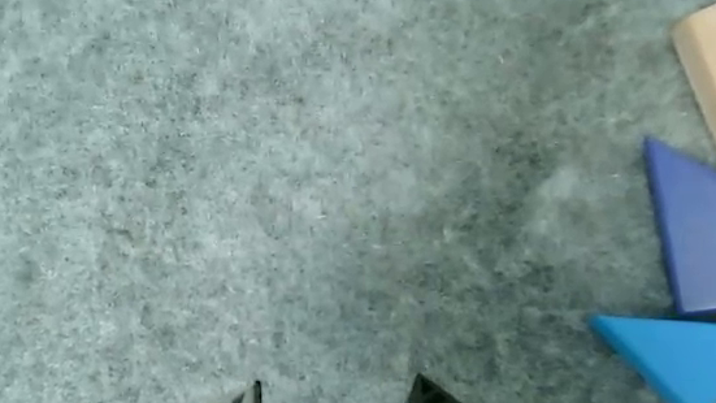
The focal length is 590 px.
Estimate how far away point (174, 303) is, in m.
0.154
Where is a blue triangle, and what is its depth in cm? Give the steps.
Location: (677, 358)
Opposite edges: (663, 397), (667, 318)
Span in the image = √((667 - 663)² + (397 - 318)²) = 79 px
True span ≈ 1.7 cm
Depth = focal length × true span / span in the image = 590 × 1.7 / 79 = 12.7 cm
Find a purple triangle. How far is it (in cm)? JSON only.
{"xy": [698, 239], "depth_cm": 13.5}
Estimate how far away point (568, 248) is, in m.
0.144
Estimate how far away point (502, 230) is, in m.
0.146
